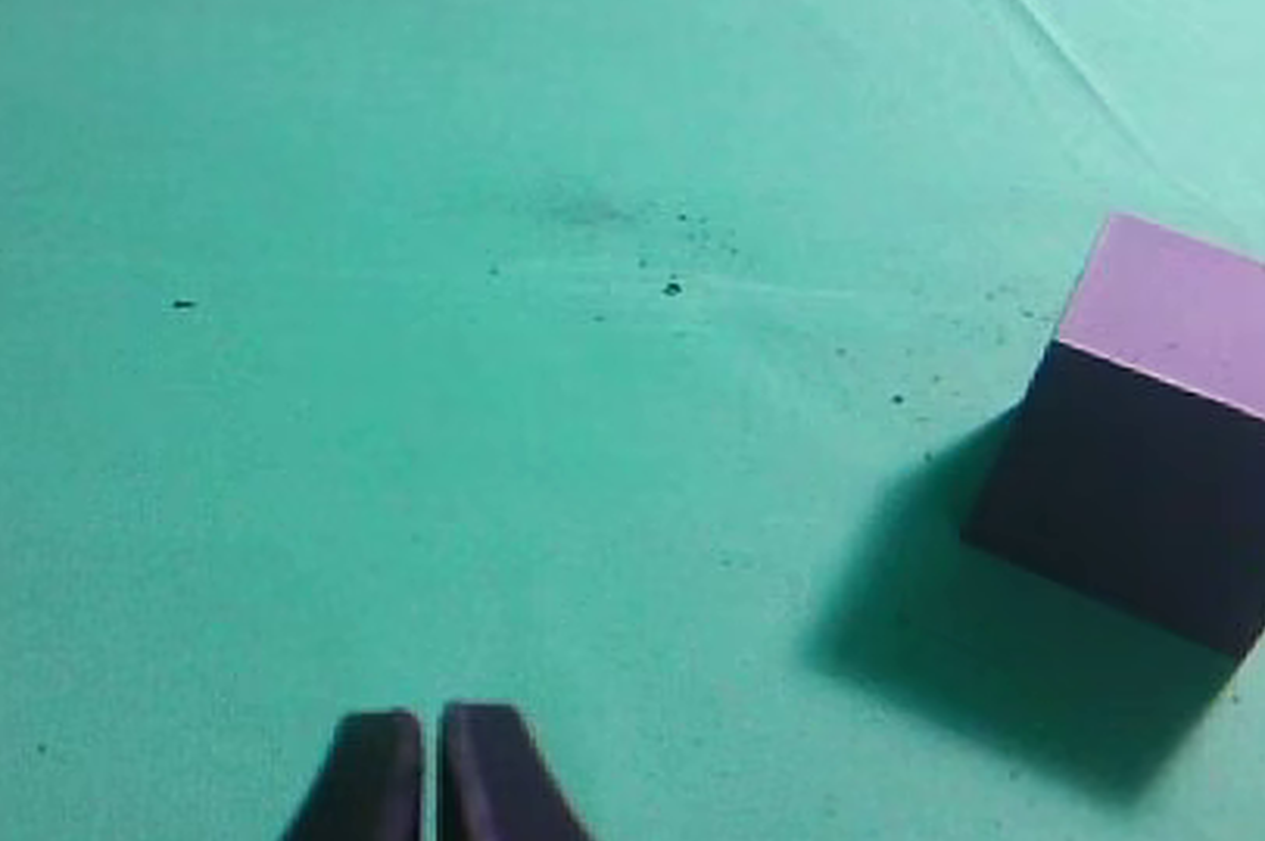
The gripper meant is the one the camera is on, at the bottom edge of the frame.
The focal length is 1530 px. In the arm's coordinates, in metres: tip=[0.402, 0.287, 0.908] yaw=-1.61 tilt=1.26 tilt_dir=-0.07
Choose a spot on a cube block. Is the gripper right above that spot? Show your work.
Cube block: pixel (1191, 428)
Spot straight below the gripper: below the image
Error right in the image ≈ 0.161 m
Error up in the image ≈ 0.165 m
Image right, in the arm's axes = (cos(yaw), sin(yaw)) = (cos(-1.61), sin(-1.61)) = (-0.039, -0.999)
Image up, in the arm's axes = (-sin(yaw), cos(yaw)) = (0.999, -0.039)
Move = error right × image right + error up × image up = 0.161 × (-0.039, -0.999) + 0.165 × (0.999, -0.039) = (0.159, -0.167) m
New position = tip + move = (0.402, 0.287) + (0.159, -0.167) = (0.561, 0.120) m
Distance to move = √(0.159² + (-0.167)²) = 0.231 m
Lined up (within 0.02 m)? 0.231 ≥ 0.02, so no
